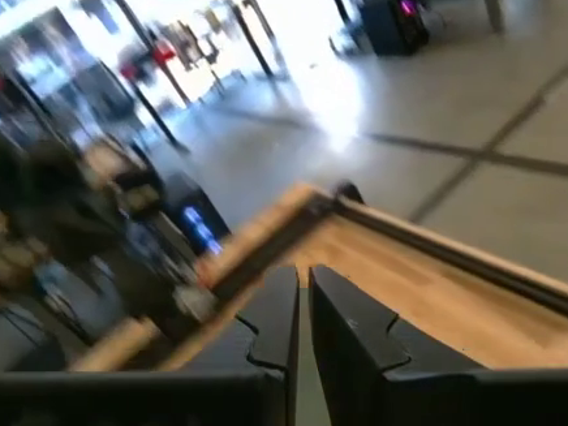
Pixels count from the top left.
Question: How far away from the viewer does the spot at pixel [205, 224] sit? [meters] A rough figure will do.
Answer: ~2.12 m

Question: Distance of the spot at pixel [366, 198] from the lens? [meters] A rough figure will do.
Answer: ~2.25 m

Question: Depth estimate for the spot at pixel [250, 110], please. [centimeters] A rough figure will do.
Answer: ~410 cm

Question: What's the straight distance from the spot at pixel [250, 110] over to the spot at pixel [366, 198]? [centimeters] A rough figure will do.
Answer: ~221 cm

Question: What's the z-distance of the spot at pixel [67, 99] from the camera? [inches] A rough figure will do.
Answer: ~145 in

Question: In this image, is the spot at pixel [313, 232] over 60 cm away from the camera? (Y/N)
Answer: Y

